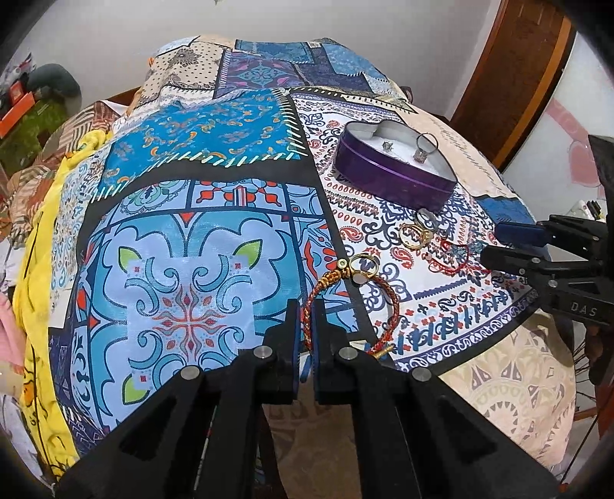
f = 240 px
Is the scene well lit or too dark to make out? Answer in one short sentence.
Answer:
The scene is well lit and easy to make out.
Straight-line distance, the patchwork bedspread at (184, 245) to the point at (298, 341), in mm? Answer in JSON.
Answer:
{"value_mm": 85}
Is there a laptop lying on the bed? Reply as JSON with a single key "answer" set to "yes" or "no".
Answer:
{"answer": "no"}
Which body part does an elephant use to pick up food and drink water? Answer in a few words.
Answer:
Its trunk
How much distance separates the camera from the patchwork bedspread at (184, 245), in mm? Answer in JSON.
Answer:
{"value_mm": 123}
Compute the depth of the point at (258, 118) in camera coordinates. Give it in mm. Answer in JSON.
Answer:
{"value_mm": 242}
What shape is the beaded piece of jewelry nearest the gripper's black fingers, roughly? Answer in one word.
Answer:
Curved
